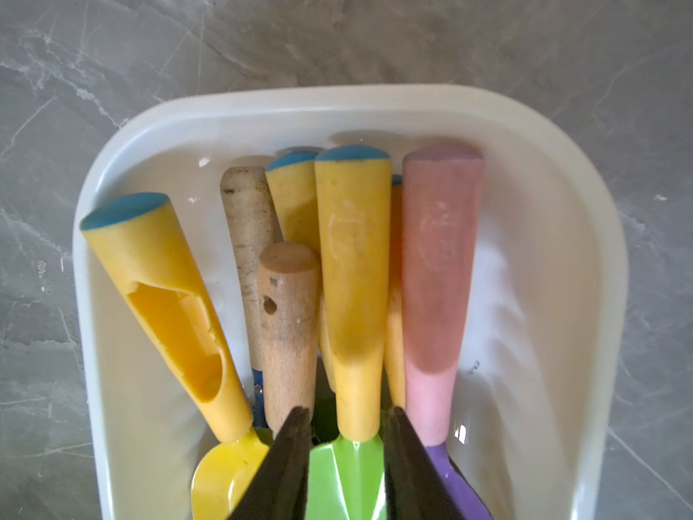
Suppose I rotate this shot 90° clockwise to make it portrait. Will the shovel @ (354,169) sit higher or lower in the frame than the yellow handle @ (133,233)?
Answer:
Lower
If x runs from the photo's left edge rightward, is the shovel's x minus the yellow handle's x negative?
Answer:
No
